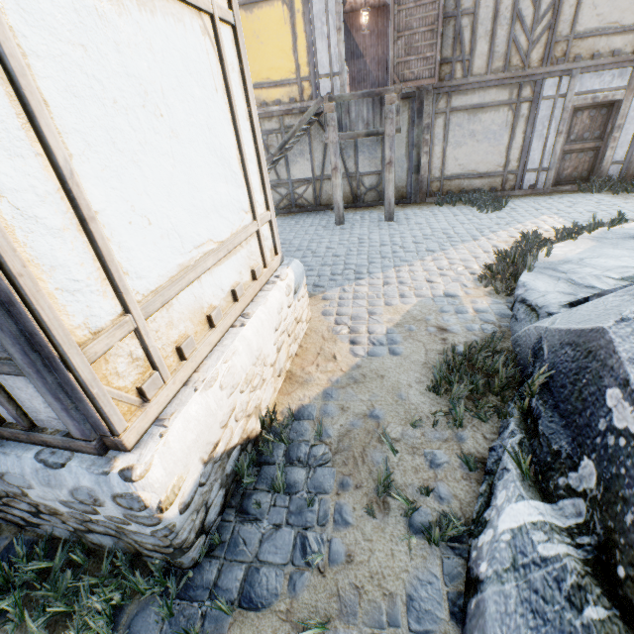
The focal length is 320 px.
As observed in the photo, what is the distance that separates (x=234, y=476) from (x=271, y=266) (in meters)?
2.34

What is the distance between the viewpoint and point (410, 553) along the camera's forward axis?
1991 millimetres

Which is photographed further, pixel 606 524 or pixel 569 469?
pixel 569 469

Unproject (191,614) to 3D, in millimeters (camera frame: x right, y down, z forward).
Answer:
(-797, 1893, 2016)

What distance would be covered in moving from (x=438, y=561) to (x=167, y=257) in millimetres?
2773

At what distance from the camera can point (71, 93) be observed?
1570mm

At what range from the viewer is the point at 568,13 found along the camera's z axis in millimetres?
7508

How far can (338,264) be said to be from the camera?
21.6 feet

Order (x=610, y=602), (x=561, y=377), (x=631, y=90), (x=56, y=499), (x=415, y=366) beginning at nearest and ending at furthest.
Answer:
1. (x=610, y=602)
2. (x=56, y=499)
3. (x=561, y=377)
4. (x=415, y=366)
5. (x=631, y=90)

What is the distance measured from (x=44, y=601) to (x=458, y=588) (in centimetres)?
269

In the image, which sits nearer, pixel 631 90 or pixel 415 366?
pixel 415 366

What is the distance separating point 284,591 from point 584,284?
452 cm

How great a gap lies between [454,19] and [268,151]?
5.76 m

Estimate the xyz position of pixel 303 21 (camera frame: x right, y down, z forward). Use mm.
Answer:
(-348, -7696, 8250)

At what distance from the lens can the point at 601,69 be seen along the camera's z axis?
7.91 meters

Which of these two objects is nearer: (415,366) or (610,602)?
(610,602)

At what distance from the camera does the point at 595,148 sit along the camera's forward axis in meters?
8.87

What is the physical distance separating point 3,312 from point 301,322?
324cm

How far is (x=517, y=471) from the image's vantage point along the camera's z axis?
2.36 metres

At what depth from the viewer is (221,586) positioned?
6.96 ft

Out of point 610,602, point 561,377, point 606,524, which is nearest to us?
point 610,602

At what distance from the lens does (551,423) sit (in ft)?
8.46

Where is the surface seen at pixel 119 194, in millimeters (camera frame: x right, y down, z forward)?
(-1153, -713, 1849)
